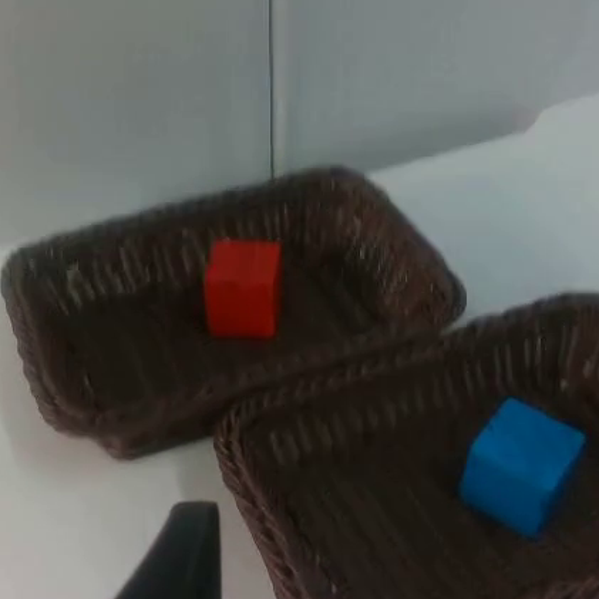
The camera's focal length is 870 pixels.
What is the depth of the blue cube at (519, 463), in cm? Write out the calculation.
Actual size ~ 6.7 cm
Endpoints: (492, 515), (545, 414)
Size in the image = sqrt((545 - 492)**2 + (515 - 414)**2) = 114 px
Depth = focal length * actual size / size in the image = 870 * 6.7 / 114 = 51.1 cm
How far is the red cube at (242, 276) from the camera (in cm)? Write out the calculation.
Actual size ~ 6.8 cm
Endpoints: (242, 241), (242, 336)
Size in the image = 336 - 241 = 95 px
Depth = focal length * actual size / size in the image = 870 * 6.8 / 95 = 62.3 cm
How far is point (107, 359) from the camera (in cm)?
61.6
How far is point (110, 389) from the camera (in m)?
0.60
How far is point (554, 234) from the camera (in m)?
0.73
